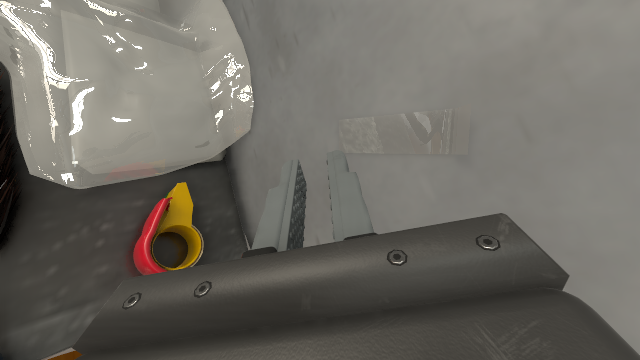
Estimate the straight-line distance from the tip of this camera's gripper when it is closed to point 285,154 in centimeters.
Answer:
27.6

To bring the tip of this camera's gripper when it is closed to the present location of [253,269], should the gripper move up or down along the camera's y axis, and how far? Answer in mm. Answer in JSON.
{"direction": "down", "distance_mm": 31}

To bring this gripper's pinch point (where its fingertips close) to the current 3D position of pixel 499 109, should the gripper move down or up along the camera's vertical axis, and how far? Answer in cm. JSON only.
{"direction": "up", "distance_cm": 5.7}

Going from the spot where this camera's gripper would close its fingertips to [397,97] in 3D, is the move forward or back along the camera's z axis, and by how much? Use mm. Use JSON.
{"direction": "forward", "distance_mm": 128}

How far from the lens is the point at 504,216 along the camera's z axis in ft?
0.199

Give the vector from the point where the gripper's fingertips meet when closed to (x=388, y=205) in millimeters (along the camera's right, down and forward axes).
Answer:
(87, 39, 146)

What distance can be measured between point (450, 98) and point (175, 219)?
41.5cm

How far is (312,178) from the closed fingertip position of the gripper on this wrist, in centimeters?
22.8

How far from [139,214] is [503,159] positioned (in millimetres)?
506

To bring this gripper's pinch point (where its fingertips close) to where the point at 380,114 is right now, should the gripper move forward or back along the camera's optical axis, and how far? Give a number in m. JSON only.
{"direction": "forward", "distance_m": 0.144}

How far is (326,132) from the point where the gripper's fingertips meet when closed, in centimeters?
21.3

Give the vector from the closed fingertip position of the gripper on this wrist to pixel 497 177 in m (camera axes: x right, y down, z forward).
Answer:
(0.168, 0.005, 0.071)

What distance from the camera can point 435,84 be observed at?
253 millimetres

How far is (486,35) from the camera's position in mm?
221

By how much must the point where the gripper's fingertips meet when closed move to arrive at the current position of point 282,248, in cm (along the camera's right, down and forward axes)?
(-1.1, 3.2, -6.5)

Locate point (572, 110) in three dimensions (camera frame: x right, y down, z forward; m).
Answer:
(0.199, -0.055, 0.189)

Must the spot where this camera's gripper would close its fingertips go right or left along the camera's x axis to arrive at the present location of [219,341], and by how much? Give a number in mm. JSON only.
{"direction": "left", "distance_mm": 19}

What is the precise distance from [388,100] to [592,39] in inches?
6.43

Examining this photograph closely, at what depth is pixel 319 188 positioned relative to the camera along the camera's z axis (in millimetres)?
372

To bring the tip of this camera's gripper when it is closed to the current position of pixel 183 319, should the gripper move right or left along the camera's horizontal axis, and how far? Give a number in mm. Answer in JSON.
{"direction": "left", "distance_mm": 30}
